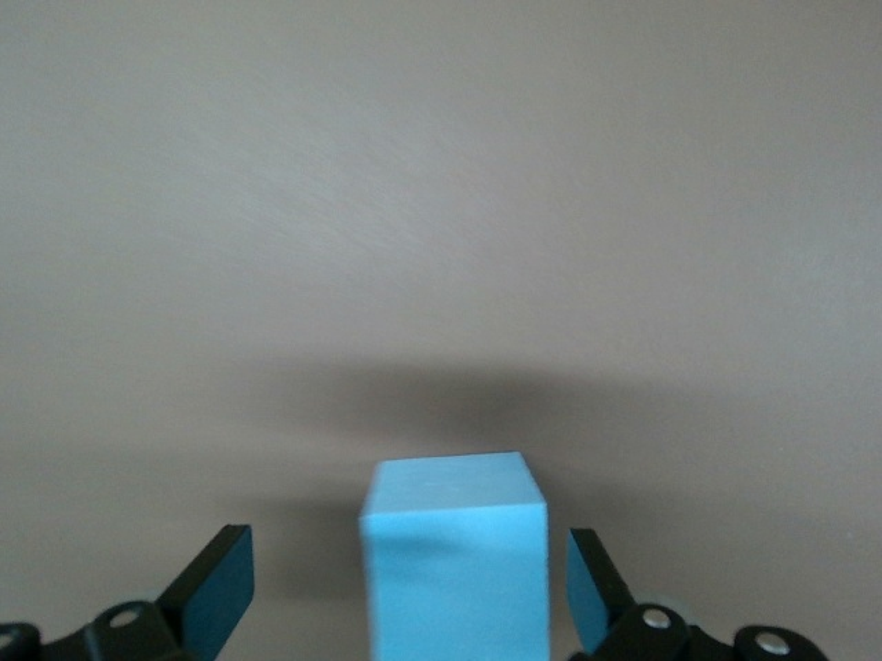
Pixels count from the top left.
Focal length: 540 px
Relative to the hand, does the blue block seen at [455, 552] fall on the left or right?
Easy: right.
